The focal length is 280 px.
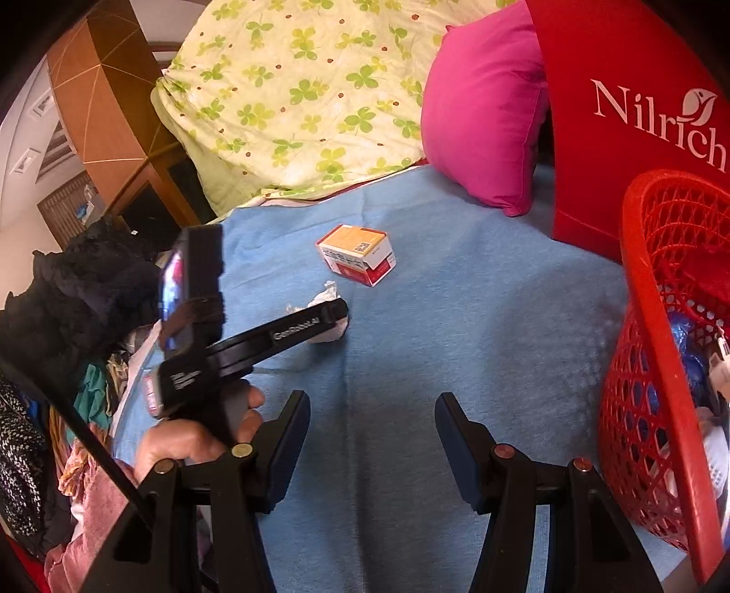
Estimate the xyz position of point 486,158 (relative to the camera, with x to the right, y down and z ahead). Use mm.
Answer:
(158, -220, 309)

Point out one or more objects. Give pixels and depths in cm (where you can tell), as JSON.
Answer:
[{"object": "carton", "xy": [358, 260], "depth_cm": 29.7}, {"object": "ball", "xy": [326, 292], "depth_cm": 28.1}, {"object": "red Nilrich bag", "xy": [634, 114]}, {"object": "red mesh basket", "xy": [657, 365]}]

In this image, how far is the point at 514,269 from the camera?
0.860 ft

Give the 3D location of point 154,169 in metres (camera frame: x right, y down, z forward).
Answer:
(-0.768, -0.542, 0.663)

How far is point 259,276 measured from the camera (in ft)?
1.576

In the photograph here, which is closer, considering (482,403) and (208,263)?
(208,263)

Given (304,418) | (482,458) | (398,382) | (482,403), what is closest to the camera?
(482,458)

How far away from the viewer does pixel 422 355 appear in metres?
0.236

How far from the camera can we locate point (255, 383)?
28.9 cm

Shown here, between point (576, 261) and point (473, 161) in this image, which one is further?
point (473, 161)

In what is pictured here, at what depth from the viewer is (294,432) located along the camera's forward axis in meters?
0.091

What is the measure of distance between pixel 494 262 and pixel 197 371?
288mm

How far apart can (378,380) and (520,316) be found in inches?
5.43

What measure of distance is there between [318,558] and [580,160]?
0.388 m

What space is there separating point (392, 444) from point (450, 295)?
0.154 meters

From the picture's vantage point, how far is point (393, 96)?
649 mm

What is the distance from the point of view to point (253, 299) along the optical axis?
1.407ft

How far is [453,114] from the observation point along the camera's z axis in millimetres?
320
